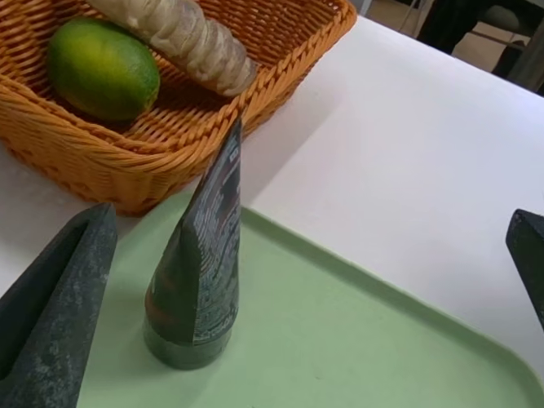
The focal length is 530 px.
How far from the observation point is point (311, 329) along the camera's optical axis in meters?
0.312

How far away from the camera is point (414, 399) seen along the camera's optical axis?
29.1 cm

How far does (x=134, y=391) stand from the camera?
261mm

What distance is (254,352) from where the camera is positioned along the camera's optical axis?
0.958ft

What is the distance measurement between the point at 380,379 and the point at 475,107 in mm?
357

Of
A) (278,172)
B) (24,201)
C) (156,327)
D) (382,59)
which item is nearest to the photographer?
(156,327)

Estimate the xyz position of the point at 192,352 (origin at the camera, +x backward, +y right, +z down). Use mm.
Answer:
(-264, -40, 76)

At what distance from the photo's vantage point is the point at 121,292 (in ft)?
0.994

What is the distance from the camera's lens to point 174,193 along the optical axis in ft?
1.149

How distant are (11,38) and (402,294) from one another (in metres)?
0.314

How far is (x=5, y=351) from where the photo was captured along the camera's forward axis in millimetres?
79

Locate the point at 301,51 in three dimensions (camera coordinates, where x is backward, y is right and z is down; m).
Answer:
(-0.373, 0.021, -0.105)

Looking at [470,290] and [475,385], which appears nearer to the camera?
[475,385]

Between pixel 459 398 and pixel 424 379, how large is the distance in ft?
0.073

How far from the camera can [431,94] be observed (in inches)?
21.78

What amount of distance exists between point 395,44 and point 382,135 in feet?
0.640

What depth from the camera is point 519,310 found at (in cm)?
35.9

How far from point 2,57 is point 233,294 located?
242mm

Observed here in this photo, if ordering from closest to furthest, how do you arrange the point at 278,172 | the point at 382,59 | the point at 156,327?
the point at 156,327
the point at 278,172
the point at 382,59

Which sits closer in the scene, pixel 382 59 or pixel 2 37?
pixel 2 37

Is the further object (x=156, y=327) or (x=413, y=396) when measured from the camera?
(x=413, y=396)

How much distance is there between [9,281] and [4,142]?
103mm

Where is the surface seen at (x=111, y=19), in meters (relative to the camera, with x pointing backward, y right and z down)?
(-0.361, -0.108, -0.123)
